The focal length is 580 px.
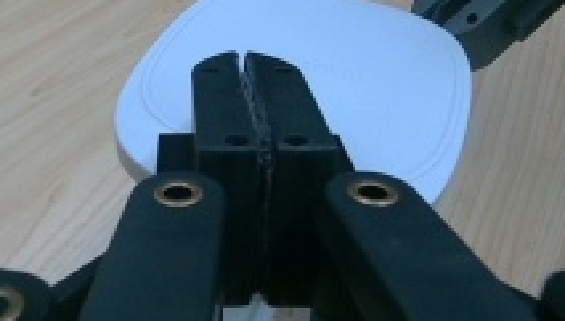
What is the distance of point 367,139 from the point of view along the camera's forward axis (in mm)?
109

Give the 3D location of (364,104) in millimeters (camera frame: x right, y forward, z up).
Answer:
(16, 118, 11)

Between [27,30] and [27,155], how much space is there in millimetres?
121

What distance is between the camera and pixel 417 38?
14.0 cm

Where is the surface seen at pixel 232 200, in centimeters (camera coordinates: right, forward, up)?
(-0.8, 8.5, -0.6)

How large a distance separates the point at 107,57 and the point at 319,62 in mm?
235

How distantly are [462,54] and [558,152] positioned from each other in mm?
201

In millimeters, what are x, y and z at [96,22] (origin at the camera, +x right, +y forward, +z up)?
(-122, 360, 90)

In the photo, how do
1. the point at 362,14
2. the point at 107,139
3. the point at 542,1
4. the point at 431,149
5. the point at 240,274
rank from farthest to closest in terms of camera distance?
the point at 107,139
the point at 542,1
the point at 362,14
the point at 431,149
the point at 240,274

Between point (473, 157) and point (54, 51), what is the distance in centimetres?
24.2

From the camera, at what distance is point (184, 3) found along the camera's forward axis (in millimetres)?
389

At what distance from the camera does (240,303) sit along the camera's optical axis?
3.53 inches

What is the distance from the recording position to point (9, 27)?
34.6 centimetres

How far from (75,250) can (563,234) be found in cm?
20.7

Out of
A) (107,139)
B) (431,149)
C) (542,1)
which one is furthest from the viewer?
(107,139)

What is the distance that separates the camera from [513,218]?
10.72 inches

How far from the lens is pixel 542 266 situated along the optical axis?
254mm

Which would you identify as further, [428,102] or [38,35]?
[38,35]

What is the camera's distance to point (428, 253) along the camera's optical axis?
6.8cm

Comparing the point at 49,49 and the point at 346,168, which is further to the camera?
the point at 49,49

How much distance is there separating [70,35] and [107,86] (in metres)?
0.062

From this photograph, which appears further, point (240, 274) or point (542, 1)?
point (542, 1)

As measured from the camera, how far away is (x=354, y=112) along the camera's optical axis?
4.56 inches
